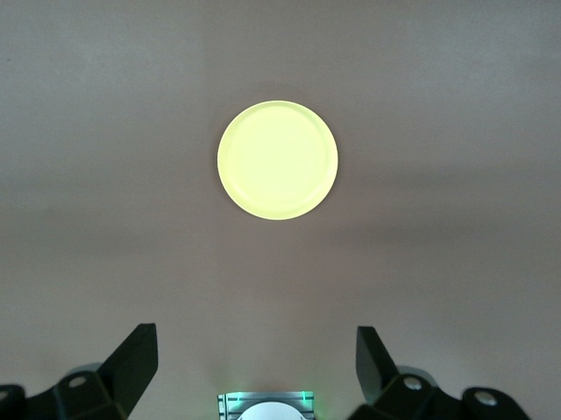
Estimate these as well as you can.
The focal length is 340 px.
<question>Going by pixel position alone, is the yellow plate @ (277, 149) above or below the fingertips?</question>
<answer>above</answer>
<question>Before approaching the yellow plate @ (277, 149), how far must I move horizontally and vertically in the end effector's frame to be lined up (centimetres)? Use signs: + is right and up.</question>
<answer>0.6, 11.4</answer>
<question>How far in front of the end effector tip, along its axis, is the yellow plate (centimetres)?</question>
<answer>38.4</answer>
